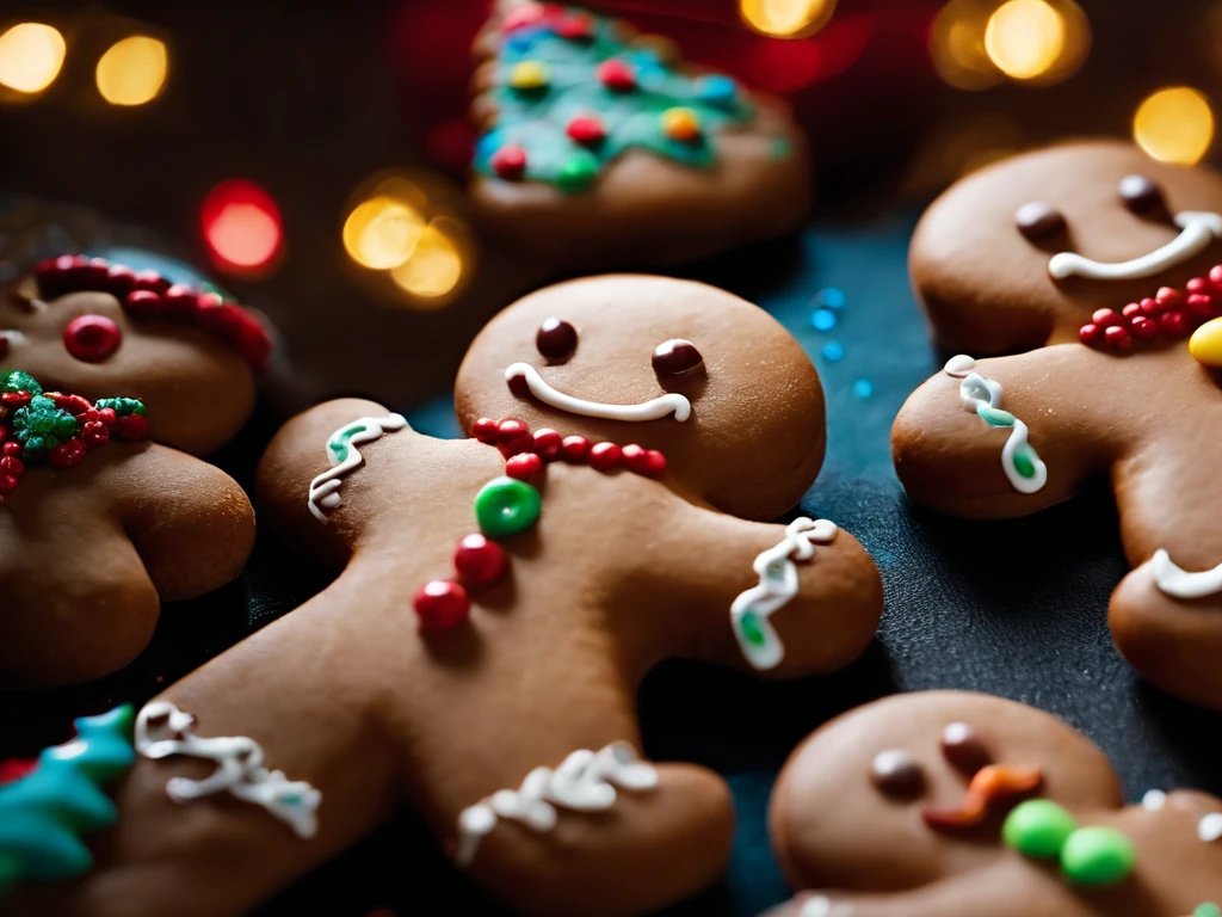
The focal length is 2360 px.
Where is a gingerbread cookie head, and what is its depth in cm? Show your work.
Location: (660, 385)
Endpoints: (480, 333), (824, 432)
Span in the image = √((824 − 480)² + (432 − 333)²) = 358 px
Physical span ≈ 3.7 cm
Distance from the camera = focal length × physical span / span in the image = 2360 × 3.7 / 358 = 24.4 cm
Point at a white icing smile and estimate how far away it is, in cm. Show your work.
Location: (598, 406)
Endpoints: (507, 380), (689, 418)
Span in the image = √((689 − 507)² + (418 − 380)²) = 186 px
Physical span ≈ 1.9 cm
Distance from the camera = focal length × physical span / span in the image = 2360 × 1.9 / 186 = 24.1 cm
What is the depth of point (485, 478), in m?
0.238
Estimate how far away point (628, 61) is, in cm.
29.5
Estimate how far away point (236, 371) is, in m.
0.258
